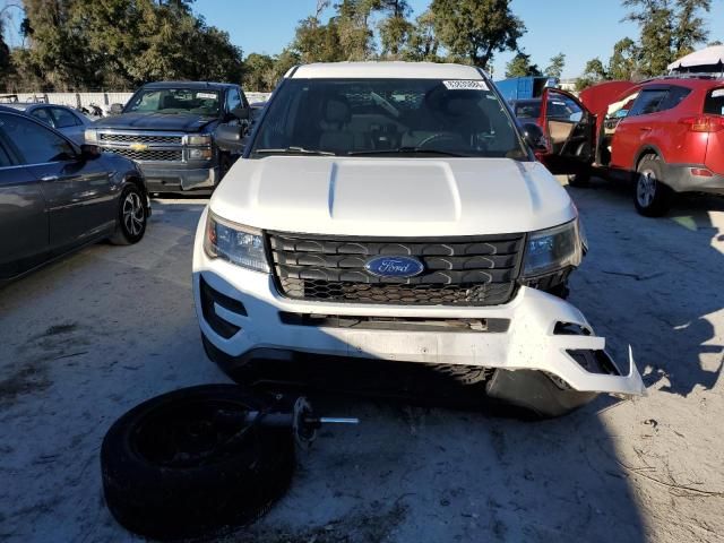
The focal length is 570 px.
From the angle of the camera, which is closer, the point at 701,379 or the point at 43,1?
the point at 701,379

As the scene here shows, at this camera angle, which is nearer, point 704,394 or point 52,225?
point 704,394

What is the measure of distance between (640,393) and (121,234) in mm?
5377

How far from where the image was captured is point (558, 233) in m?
2.68

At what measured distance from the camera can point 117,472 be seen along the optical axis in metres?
2.16

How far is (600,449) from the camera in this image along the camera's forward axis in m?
2.82

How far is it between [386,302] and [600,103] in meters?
12.5

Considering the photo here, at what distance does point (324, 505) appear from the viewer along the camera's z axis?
94.4 inches

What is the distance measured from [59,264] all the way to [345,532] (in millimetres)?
4659

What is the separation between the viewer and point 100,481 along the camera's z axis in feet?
8.29

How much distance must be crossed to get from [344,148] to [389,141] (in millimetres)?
316

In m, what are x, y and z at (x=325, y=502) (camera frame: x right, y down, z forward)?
(-0.16, 0.98, 2.41)

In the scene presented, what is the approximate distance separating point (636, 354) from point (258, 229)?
105 inches

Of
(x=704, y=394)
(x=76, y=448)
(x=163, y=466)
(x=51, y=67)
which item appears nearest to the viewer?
(x=163, y=466)

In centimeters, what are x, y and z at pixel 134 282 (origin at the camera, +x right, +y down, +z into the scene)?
(-207, 10, 518)

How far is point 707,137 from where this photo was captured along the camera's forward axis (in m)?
6.84

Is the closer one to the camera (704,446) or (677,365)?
(704,446)

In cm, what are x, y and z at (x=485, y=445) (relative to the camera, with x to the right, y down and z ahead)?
(62, 86, 283)

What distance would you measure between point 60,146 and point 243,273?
3613 mm

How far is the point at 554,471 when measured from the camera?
265 centimetres

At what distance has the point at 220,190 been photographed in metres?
3.02

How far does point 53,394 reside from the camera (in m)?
3.24

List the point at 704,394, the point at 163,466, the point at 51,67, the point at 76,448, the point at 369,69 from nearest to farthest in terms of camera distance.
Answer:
1. the point at 163,466
2. the point at 76,448
3. the point at 704,394
4. the point at 369,69
5. the point at 51,67
